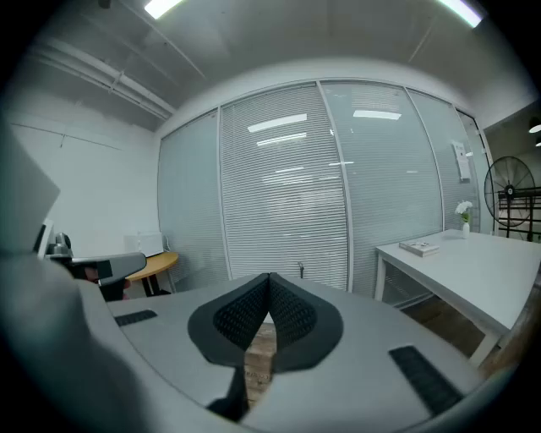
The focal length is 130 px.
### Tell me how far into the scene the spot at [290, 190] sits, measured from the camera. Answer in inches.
35.4 inches, roughly.

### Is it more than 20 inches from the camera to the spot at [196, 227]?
Yes.

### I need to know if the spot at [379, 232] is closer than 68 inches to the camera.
Yes.

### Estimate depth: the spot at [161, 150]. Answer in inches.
Roughly 49.3 inches from the viewpoint.

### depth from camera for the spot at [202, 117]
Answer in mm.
The depth is 1085 millimeters.

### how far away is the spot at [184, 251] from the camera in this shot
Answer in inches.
It's about 46.2 inches away.

